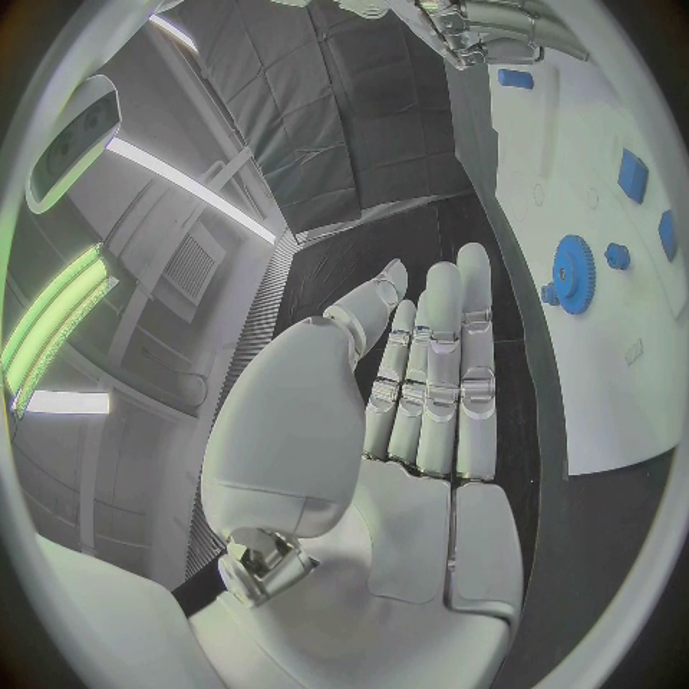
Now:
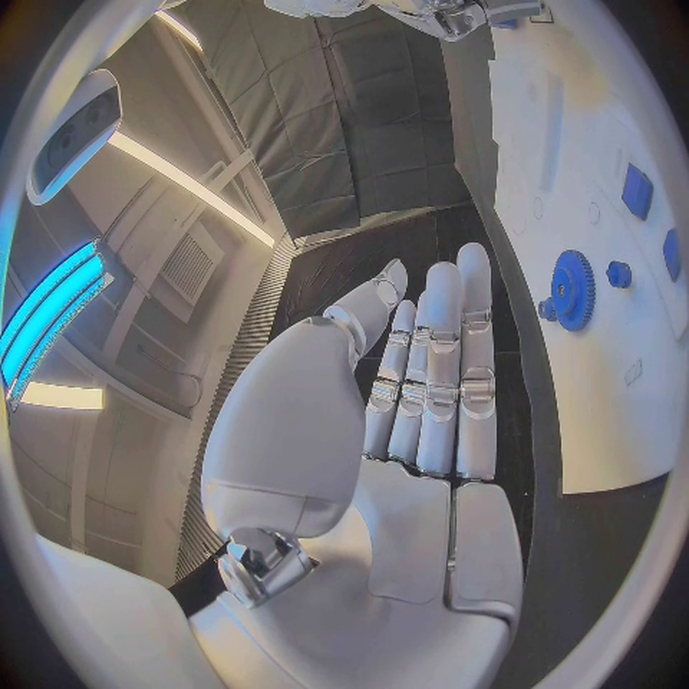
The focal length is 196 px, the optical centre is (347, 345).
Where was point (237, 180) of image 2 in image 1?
[236, 178]
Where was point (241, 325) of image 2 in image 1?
[245, 322]
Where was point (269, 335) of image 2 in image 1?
[273, 331]
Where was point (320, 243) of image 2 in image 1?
[322, 237]
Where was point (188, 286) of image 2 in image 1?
[191, 286]
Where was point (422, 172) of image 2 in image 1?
[422, 163]
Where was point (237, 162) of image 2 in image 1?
[236, 161]
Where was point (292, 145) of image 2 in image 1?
[290, 141]
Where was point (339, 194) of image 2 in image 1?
[339, 187]
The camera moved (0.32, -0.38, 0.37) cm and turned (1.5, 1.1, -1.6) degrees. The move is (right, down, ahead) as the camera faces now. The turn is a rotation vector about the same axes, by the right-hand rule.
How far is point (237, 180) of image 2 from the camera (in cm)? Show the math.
Same point in image 1: (236, 178)
Lens distortion: too large to triangulate
Depth ≈ 186.9 cm
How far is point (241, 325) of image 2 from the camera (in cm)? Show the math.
Same point in image 1: (245, 322)
Lens distortion: too large to triangulate
Depth ≈ 136.2 cm
